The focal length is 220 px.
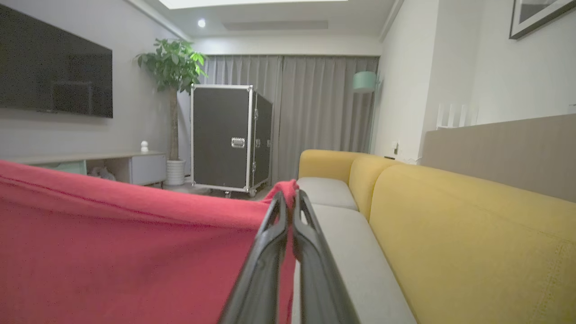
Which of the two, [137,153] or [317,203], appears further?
[137,153]

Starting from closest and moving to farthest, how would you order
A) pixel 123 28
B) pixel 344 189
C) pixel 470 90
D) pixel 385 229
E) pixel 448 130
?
1. pixel 385 229
2. pixel 448 130
3. pixel 470 90
4. pixel 344 189
5. pixel 123 28

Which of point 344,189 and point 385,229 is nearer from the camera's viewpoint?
point 385,229

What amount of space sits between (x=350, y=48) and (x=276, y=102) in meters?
1.289

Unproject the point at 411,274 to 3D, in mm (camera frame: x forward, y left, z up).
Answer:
(678, -380, -293)

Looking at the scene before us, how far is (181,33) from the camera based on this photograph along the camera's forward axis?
127.34 inches

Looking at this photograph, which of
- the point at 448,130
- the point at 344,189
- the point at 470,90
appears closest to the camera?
the point at 448,130

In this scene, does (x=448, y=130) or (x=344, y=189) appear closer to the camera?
(x=448, y=130)

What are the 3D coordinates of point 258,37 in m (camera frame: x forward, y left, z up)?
(3.284, 0.449, 2.142)

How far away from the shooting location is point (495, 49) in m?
1.172

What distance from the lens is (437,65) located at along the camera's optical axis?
1368 mm

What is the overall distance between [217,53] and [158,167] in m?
2.042

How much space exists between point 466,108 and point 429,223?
1.149 meters

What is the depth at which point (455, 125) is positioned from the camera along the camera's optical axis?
135.9 cm

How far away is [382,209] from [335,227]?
280 millimetres

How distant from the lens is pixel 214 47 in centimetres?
342.4

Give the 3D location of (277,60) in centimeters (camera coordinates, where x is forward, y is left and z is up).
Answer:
(331.7, 16.1, 179.4)

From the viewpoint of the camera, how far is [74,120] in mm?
1993

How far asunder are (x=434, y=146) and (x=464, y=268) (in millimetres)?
1075

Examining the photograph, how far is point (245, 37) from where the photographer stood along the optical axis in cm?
331.7

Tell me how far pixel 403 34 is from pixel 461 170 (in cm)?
172.7

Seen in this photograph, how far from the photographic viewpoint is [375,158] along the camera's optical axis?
70.17 inches

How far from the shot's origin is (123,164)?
2.281 meters
